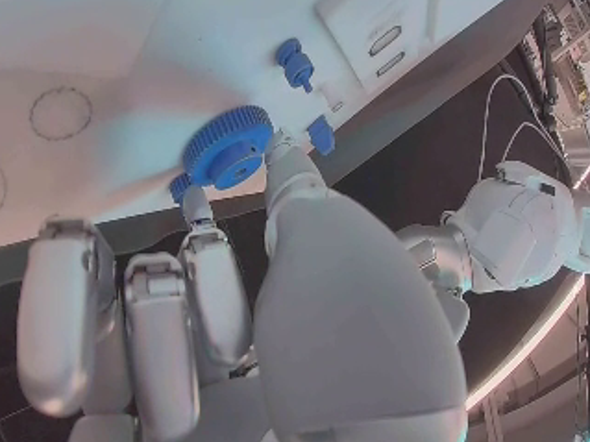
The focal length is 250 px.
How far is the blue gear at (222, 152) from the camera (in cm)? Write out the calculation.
Real size ~ 5.7 cm
Edge pixels: (188, 176), (268, 122)
Size in pixels = sqrt((268 - 188)**2 + (176 - 122)**2) = 97 px
Distance = focal length * real size / size in pixels = 250 * 5.7 / 97 = 14.7 cm
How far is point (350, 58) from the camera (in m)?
0.140
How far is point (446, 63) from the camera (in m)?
0.252
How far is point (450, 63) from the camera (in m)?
0.258
